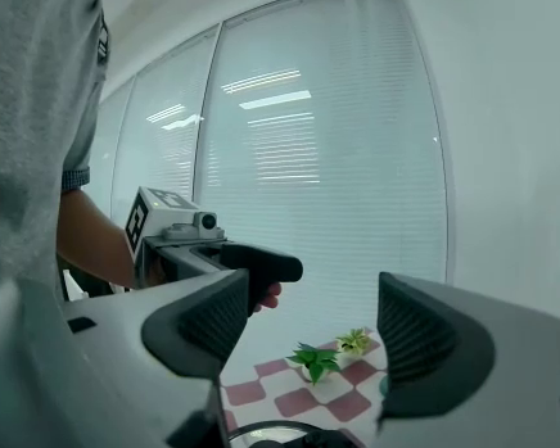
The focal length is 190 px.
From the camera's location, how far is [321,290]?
0.703 meters

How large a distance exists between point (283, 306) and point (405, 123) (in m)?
0.818

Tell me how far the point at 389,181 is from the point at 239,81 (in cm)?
84.0

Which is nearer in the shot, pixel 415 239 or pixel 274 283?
pixel 274 283

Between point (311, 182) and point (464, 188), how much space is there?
0.522 meters

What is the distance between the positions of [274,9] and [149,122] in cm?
109.9

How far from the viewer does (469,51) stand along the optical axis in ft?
1.090

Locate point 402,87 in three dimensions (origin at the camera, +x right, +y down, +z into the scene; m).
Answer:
(0.434, -0.477, 0.500)

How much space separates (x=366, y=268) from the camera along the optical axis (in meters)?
0.627

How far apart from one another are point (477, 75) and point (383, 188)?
0.575 metres

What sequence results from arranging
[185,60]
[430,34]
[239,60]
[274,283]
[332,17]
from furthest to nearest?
[185,60] → [239,60] → [332,17] → [430,34] → [274,283]

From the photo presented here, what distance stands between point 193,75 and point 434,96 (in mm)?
1285

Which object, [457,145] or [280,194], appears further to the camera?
[280,194]

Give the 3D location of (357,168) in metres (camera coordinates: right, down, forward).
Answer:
(0.264, -0.183, 0.609)

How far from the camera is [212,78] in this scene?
880 millimetres

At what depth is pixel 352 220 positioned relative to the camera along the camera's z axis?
634 mm

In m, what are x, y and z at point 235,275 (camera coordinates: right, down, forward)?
(-0.022, 0.026, 0.101)

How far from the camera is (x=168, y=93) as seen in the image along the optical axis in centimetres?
105.4

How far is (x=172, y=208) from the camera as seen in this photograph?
199 millimetres

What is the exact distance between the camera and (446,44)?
0.369 meters

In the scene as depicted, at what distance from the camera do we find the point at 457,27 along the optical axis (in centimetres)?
32.2

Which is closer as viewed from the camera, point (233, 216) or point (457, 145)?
point (457, 145)

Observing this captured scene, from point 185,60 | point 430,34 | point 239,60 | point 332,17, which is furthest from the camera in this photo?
point 185,60
